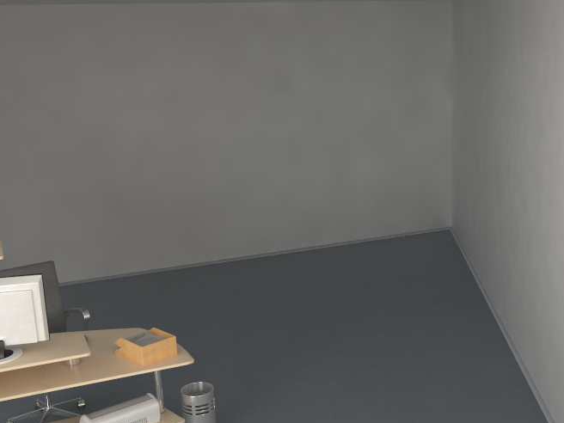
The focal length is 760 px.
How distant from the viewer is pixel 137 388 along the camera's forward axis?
18.9 ft

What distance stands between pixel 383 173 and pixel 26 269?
549 centimetres

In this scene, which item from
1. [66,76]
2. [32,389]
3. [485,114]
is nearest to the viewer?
[32,389]

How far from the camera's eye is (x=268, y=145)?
9137 mm

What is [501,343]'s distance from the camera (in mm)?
6214

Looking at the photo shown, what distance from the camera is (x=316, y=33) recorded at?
9.11 m

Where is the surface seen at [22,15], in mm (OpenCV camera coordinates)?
(-2637, -2000, 7940)

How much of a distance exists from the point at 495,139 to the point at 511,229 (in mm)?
1010

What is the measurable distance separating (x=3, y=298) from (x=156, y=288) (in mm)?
4201

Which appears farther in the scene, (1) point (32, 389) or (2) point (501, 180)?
(2) point (501, 180)

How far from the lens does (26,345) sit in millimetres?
4260

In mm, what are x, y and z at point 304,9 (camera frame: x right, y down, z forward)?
(271, -2369, 9010)

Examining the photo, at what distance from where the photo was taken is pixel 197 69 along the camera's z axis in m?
8.68

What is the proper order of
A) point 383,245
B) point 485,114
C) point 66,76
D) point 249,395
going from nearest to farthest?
point 249,395, point 485,114, point 66,76, point 383,245

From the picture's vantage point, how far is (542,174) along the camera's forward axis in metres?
5.03

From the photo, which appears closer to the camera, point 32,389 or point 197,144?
point 32,389

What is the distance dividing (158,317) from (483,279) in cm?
324

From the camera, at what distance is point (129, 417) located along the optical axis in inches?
174

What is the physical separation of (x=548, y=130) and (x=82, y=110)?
17.1ft

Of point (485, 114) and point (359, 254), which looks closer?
point (485, 114)

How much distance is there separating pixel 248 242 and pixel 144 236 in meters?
1.25

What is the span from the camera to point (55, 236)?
8.43 meters

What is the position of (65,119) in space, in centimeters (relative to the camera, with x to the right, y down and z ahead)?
(-230, -97, 826)
